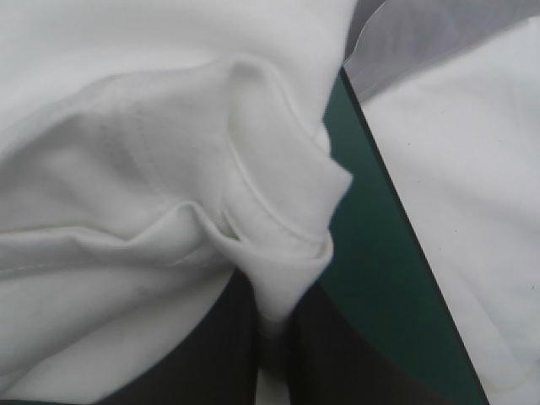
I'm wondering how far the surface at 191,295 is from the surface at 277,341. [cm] Roughly 3.2 centimetres.
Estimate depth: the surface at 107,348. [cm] Roughly 12.1 centimetres.
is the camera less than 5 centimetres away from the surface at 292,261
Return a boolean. False
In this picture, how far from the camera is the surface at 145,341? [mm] Roughly 121 millimetres.
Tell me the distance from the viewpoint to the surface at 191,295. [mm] Roughly 123 millimetres.
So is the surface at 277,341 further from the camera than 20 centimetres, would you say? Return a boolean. False
